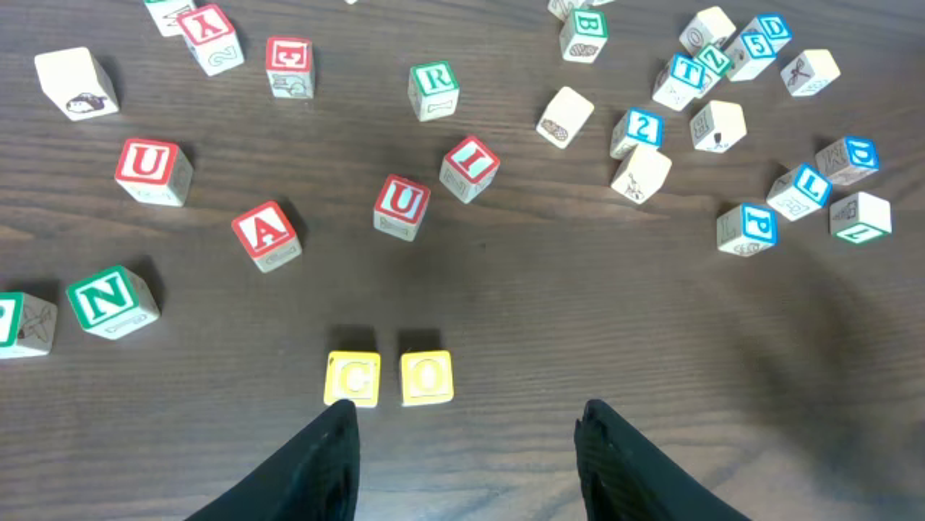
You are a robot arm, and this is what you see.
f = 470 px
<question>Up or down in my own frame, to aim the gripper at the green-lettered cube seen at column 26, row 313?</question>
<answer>Move down.</answer>
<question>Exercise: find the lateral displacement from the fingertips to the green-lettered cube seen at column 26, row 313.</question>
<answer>Maybe 23.8cm to the left.</answer>
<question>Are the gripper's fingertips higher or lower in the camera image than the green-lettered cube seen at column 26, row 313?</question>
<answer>The gripper's fingertips are lower in the camera image.</answer>
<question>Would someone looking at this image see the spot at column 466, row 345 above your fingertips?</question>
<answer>Yes.</answer>
